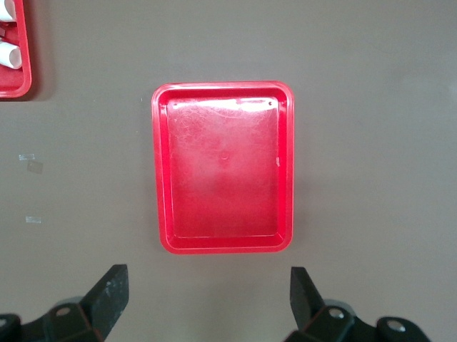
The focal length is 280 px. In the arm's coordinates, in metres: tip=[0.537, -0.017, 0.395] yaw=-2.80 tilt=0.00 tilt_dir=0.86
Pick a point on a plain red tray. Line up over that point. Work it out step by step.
Plain red tray: pixel (224, 135)
Going straight down, the gripper lands at: (223, 178)
Error right in the image ~ 0.002 m
Error up in the image ~ 0.087 m
Image right, in the arm's axes = (cos(yaw), sin(yaw)) = (cos(-2.80), sin(-2.80)) = (-0.942, -0.335)
Image up, in the arm's axes = (-sin(yaw), cos(yaw)) = (0.335, -0.942)
Move = error right * image right + error up * image up = 0.002 * (-0.942, -0.335) + 0.087 * (0.335, -0.942) = (0.027, -0.083) m
Target = tip + move = (0.537, -0.017) + (0.027, -0.083) = (0.564, -0.100) m
Distance to move = sqrt(0.027**2 + (-0.083)**2) = 0.087 m
Lined up already (within 0.02 m)? 0.087 >= 0.02, so no
